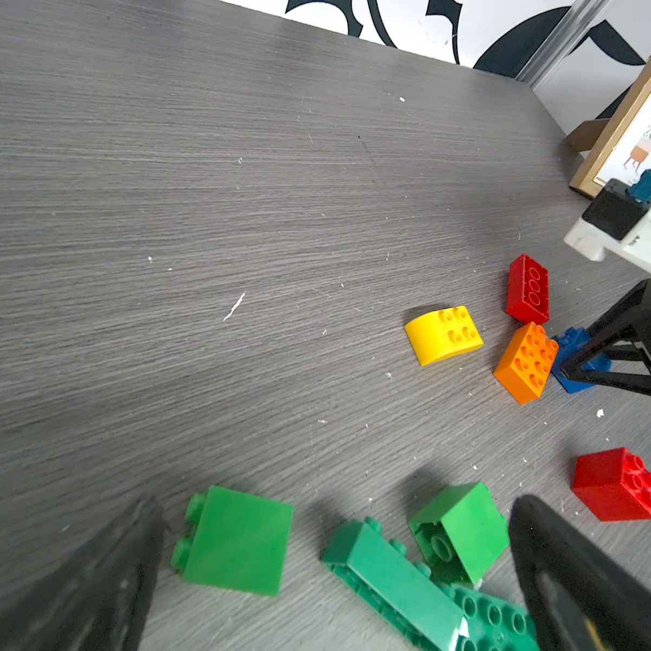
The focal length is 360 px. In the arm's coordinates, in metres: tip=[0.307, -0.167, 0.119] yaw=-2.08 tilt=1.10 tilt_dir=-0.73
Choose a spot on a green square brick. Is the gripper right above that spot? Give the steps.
Green square brick: pixel (231, 554)
Spot straight below the gripper: (259, 538)
Offset right in the image ≈ -0.010 m
Offset up in the image ≈ -0.006 m
Image right, in the arm's axes = (cos(yaw), sin(yaw)) = (cos(-2.08), sin(-2.08)) = (-0.487, -0.873)
Image up, in the arm's axes = (-sin(yaw), cos(yaw)) = (0.873, -0.487)
Move = offset right · image right + offset up · image up = -0.010 · (-0.487, -0.873) + (-0.006) · (0.873, -0.487) = (0.000, 0.012) m
New position = tip + move = (0.307, -0.167) + (0.000, 0.012) = (0.307, -0.155) m
Distance to move = √(0.000² + 0.012²) = 0.012 m
Lined up (within 0.02 m)? 0.012 < 0.02, so yes
